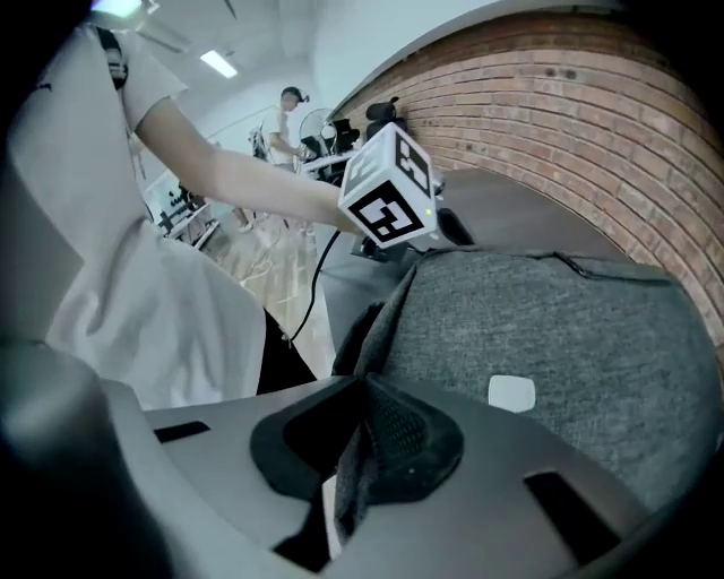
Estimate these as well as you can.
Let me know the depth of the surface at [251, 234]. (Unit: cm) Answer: 247.4 centimeters.
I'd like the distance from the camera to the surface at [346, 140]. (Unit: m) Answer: 1.606 meters.
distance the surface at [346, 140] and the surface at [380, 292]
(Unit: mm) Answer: 2232 millimeters.
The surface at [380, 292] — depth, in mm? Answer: 249 millimeters.
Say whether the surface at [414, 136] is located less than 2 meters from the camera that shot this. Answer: Yes.
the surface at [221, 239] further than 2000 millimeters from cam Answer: Yes.
